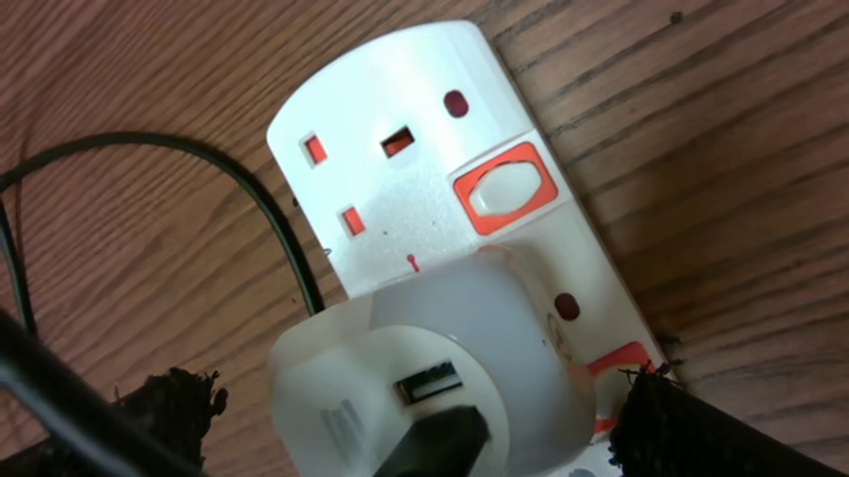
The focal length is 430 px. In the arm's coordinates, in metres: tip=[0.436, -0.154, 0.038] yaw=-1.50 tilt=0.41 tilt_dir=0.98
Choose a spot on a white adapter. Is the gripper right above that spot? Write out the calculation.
White adapter: at (438, 333)
Going straight down, the gripper lands at: (419, 394)
Error right in the picture: about 0.008 m
Error up in the picture: about 0.020 m
Picture right, in the arm's axes = (cos(yaw), sin(yaw)) = (cos(-1.50), sin(-1.50)) = (0.071, -0.997)
Picture up, in the arm's axes = (-sin(yaw), cos(yaw)) = (0.997, 0.071)
Move = error right * picture right + error up * picture up = 0.008 * (0.071, -0.997) + 0.020 * (0.997, 0.071) = (0.021, -0.007) m
Target = tip + move = (0.436, -0.154) + (0.021, -0.007) = (0.457, -0.161) m
Length of the move = sqrt(0.021^2 + (-0.007)^2) = 0.022 m
Lined up (within 0.02 m)? 0.022 >= 0.02, so no
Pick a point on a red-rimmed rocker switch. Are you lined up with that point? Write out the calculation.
Red-rimmed rocker switch: at (503, 188)
Going straight down, the gripper lands at: (419, 394)
Error right in the picture: about 0.013 m
Error up in the picture: about 0.044 m
Picture right, in the arm's axes = (cos(yaw), sin(yaw)) = (cos(-1.50), sin(-1.50)) = (0.071, -0.997)
Picture up, in the arm's axes = (-sin(yaw), cos(yaw)) = (0.997, 0.071)
Move = error right * picture right + error up * picture up = 0.013 * (0.071, -0.997) + 0.044 * (0.997, 0.071) = (0.045, -0.010) m
Target = tip + move = (0.436, -0.154) + (0.045, -0.010) = (0.481, -0.164) m
Length of the move = sqrt(0.045^2 + (-0.010)^2) = 0.046 m
Lined up (within 0.02 m)? 0.046 >= 0.02, so no
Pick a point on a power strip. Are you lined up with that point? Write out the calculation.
Power strip: at (399, 93)
Going straight down, the gripper lands at: (419, 394)
Error right in the picture: about -0.012 m
Error up in the picture: about 0.067 m
Picture right, in the arm's axes = (cos(yaw), sin(yaw)) = (cos(-1.50), sin(-1.50)) = (0.071, -0.997)
Picture up, in the arm's axes = (-sin(yaw), cos(yaw)) = (0.997, 0.071)
Move = error right * picture right + error up * picture up = -0.012 * (0.071, -0.997) + 0.067 * (0.997, 0.071) = (0.066, 0.017) m
Target = tip + move = (0.436, -0.154) + (0.066, 0.017) = (0.502, -0.137) m
Length of the move = sqrt(0.066^2 + 0.017^2) = 0.068 m
Lined up (within 0.02 m)? 0.068 >= 0.02, so no
